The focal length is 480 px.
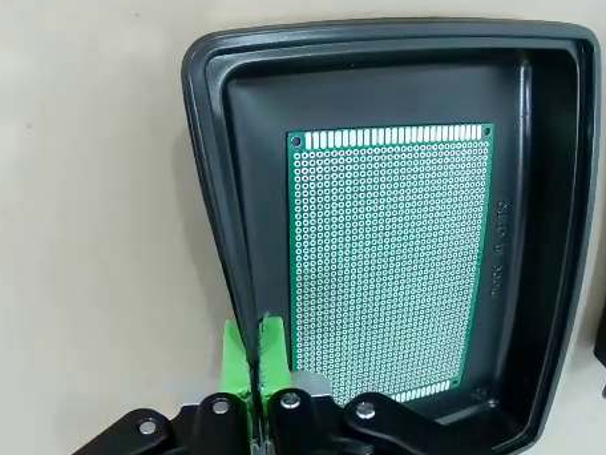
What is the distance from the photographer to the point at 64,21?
0.116 metres

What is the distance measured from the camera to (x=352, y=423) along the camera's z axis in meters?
0.097

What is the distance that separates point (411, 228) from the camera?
0.533 ft

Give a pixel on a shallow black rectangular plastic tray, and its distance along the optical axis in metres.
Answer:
[205,160], 0.116 metres

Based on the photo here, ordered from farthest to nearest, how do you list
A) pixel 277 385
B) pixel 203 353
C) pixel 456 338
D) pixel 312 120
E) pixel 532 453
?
1. pixel 532 453
2. pixel 456 338
3. pixel 203 353
4. pixel 312 120
5. pixel 277 385

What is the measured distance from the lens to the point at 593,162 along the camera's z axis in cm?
14.6

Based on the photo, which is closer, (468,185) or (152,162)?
(152,162)

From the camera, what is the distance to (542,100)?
15.5 cm

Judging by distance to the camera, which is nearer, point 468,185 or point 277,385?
point 277,385

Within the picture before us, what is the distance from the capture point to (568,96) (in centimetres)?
14.4

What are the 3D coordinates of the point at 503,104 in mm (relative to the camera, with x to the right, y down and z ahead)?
(72, -43, 158)

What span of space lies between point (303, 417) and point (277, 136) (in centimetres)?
8.0

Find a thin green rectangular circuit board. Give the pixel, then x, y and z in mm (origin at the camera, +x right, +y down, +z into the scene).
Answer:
[387, 254], at (29, 9, 163)

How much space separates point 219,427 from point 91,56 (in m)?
0.104

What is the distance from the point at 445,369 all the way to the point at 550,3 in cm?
15.5

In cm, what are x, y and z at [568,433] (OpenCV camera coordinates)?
(17.4, 13.4, 26.0)

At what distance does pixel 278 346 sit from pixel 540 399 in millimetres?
130

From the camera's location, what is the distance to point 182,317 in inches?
6.15

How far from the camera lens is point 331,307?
165 mm
